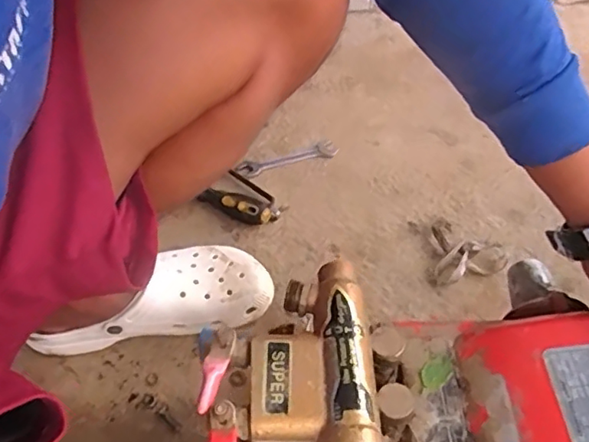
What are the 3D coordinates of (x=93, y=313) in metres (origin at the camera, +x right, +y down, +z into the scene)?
(-0.209, 0.096, 0.591)

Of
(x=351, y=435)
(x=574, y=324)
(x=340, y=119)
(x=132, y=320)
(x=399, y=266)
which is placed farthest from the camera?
(x=340, y=119)

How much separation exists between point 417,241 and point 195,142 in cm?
43.3

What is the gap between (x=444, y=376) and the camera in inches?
14.80

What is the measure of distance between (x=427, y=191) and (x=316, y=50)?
1.573 feet

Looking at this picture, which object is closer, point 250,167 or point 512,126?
point 512,126

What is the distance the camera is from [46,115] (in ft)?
1.199

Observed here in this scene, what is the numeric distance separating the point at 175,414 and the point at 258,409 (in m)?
0.337

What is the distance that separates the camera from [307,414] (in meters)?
0.289

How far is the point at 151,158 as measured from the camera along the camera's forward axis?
40.8cm

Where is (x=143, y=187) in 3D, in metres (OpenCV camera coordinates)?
(-0.111, -0.025, 0.423)

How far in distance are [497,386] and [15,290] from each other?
33.6cm

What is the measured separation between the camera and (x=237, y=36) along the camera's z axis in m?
0.340

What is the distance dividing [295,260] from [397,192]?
0.190 m

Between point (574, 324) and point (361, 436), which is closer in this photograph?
point (361, 436)

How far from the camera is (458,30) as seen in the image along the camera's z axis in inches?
14.57

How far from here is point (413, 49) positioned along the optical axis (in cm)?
104.8

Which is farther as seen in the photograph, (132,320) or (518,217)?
(518,217)

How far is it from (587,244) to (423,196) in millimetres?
432

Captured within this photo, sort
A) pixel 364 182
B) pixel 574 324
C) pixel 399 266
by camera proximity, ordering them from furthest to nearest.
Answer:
1. pixel 364 182
2. pixel 399 266
3. pixel 574 324

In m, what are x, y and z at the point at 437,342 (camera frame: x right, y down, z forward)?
(0.099, 0.084, 0.397)

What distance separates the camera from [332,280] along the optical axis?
1.127 feet

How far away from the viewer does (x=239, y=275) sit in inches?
25.71
